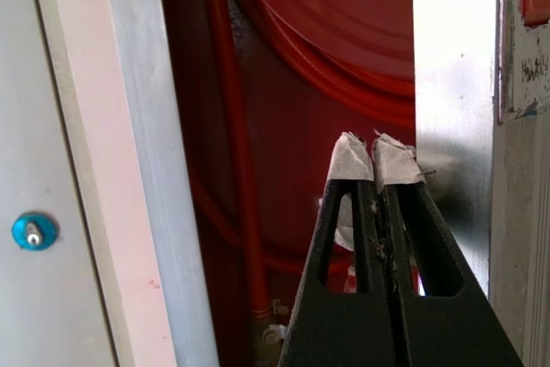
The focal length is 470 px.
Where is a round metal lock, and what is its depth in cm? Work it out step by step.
Location: (34, 229)
Edge pixels: (34, 212), (34, 250)
Size in pixels = 250 - 212 = 38 px
Actual size: about 4.7 cm
Depth = focal length * actual size / size in pixels = 470 * 4.7 / 38 = 58.1 cm
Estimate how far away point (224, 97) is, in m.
0.477
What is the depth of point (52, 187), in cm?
56.5
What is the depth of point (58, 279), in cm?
59.1
